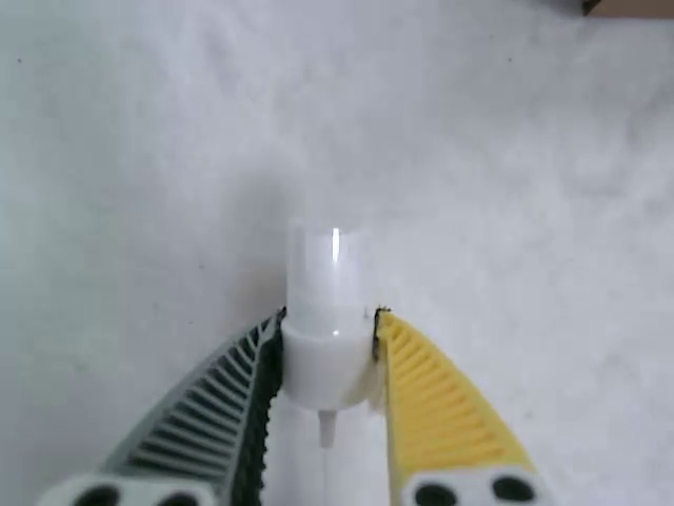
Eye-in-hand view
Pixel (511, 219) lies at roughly 134 mm from the camera.
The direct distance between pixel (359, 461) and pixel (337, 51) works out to 129 mm.
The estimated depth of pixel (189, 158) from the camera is 147 mm.
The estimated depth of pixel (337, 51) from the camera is 138 mm.
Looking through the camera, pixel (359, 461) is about 159 mm away.
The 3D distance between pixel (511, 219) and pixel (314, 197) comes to 57 mm.
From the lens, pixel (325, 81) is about 139 mm away.
